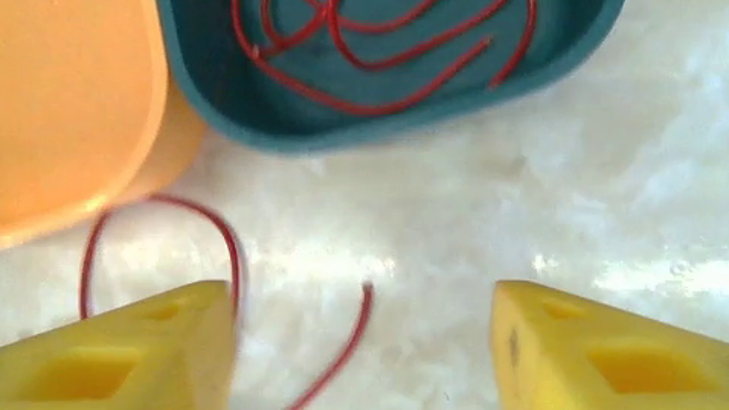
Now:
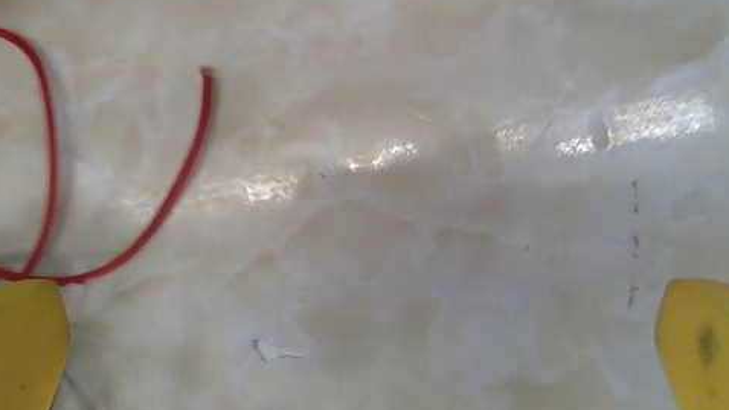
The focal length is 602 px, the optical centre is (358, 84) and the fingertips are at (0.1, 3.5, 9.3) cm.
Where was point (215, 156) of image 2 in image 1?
[362, 358]
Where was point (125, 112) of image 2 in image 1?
[294, 303]
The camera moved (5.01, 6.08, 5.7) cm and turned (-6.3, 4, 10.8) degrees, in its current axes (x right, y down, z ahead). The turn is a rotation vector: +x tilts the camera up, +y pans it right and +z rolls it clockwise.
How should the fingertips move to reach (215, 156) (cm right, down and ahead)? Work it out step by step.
Match in image 1: (362, 358)
Lens distortion: small
With the camera's turn undone = (362, 358) rotated by (6.3, -4, -10.8) degrees = (364, 280)
Parallax in x = 364 - 215 = 149 px
Pixels from centre = 364 - 358 = 6 px
Depth = (focal length * move right - pixels from centre * move ahead) / parallax = (602 * 5.01 - 6 * 5.7) / 149 = (3016.02 - 34.2) / 149 = 2981.82 / 149 = 20.0 cm
Right of the camera = (x - centre x) * depth / focal length = (215 - 358) * 20.0 / 602 = -4.8 cm
Down from the camera = (y - centre y) * depth / focal length = (156 - 84) * 20.0 / 602 = 2.4 cm
From the fingertips = (right, down, depth) - fingertips = (-4.8, 2.4, 20.0) - (0.1, 3.5, 9.3) = (-4.9, -1.1, 10.7) cm
Between the fingers? no
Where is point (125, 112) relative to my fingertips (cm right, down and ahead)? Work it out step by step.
Match in image 1: (294, 303)
Lens distortion: small
With the camera's turn undone = (294, 303) rotated by (6.3, -4, -10.8) degrees = (289, 244)
Parallax in x = 289 - 125 = 164 px
Pixels from centre = 289 - 358 = -69 px
Depth = (focal length * move right - pixels from centre * move ahead) / parallax = (602 * 5.01 - (-69) * 5.7) / 164 = (3016.02 - (-393.3)) / 164 = 3409.32 / 164 = 20.8 cm
Right of the camera = (x - centre x) * depth / focal length = (125 - 358) * 20.8 / 602 = -8.1 cm
Down from the camera = (y - centre y) * depth / focal length = (112 - 84) * 20.8 / 602 = 1.0 cm
From the fingertips = (right, down, depth) - fingertips = (-8.1, 1.0, 20.8) - (0.1, 3.5, 9.3) = (-8.2, -2.5, 11.5) cm
Between the fingers? no
